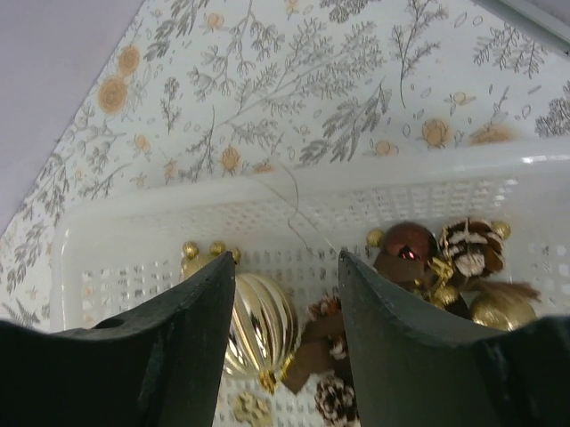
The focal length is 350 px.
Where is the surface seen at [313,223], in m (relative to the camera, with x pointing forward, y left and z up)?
(0.287, -0.020, -0.005)

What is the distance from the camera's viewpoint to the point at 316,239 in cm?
28.6

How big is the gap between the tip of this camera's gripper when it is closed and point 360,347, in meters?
0.053

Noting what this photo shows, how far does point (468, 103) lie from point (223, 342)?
236 mm

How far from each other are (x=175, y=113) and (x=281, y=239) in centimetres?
16.5

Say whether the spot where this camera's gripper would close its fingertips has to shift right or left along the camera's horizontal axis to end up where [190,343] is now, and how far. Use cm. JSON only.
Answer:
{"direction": "left", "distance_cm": 2.3}

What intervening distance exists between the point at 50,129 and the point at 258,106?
0.246 m

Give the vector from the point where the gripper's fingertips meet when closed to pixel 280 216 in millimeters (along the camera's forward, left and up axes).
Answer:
(142, 5, 20)

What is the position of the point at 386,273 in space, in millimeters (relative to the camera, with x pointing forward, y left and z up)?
(233, -65, -38)

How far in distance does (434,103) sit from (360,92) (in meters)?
0.057

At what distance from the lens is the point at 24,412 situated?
38mm

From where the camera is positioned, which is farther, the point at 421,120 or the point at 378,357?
the point at 421,120

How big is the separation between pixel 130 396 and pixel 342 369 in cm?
21.3

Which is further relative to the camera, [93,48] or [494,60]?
[93,48]

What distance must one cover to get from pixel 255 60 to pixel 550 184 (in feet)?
0.808

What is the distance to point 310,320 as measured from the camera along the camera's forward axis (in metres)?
0.249

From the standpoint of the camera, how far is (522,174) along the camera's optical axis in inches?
6.18

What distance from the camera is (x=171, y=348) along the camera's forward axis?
7.3 centimetres

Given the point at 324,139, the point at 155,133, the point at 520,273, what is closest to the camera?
the point at 520,273

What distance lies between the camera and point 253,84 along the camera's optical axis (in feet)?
1.018

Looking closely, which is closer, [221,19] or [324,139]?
[324,139]

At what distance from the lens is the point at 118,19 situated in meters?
0.349

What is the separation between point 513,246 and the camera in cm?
24.0

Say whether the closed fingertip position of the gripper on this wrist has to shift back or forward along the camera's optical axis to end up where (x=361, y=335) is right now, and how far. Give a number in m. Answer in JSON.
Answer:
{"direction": "back", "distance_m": 0.043}

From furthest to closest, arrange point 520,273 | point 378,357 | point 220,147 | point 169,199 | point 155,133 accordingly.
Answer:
point 155,133 > point 220,147 > point 520,273 > point 169,199 > point 378,357

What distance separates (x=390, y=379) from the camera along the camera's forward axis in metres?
0.075

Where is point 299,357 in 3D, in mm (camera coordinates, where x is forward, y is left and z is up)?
(237, -8, -96)
